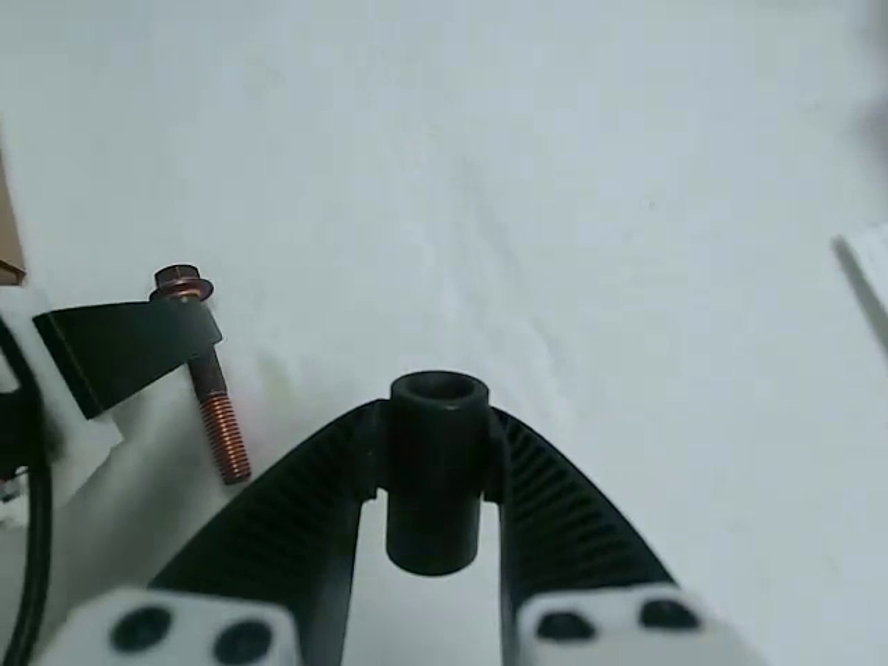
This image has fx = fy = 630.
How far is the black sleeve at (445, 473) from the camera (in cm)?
12.7
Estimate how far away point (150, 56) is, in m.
0.24
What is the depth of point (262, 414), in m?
0.20
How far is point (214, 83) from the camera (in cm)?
23.2
